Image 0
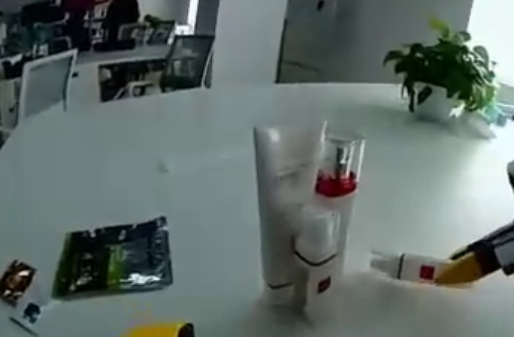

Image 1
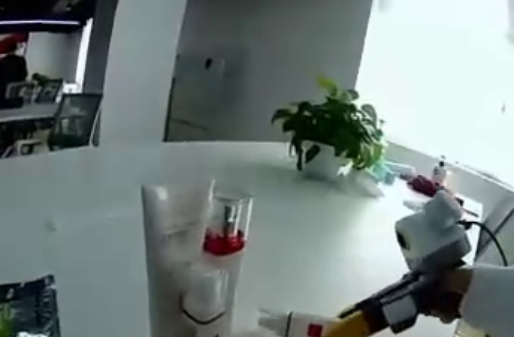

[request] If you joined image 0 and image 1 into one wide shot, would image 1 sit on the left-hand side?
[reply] no
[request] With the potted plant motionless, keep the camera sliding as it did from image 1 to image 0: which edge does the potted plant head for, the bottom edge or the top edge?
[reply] the top edge
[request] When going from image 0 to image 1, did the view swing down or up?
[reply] up
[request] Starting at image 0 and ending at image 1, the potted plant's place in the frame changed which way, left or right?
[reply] left
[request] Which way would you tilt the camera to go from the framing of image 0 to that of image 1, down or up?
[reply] up
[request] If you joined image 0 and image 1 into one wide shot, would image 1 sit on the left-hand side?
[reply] no
